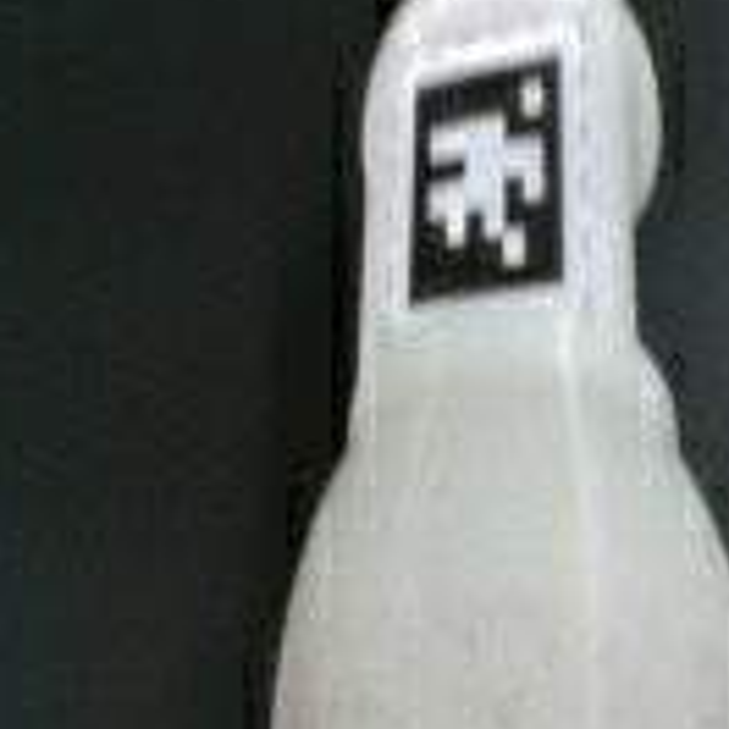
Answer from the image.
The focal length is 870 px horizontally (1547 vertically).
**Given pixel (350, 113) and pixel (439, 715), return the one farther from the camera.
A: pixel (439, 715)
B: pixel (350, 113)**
B

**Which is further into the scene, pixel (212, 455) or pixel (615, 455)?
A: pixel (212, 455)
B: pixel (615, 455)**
A

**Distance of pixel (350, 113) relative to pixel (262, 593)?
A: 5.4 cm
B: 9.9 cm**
A

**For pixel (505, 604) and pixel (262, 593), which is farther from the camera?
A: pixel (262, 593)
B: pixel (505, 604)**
A

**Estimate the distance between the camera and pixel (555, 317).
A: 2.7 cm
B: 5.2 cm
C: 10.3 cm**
C

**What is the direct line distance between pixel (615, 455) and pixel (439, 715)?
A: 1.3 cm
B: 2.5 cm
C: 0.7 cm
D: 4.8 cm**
B

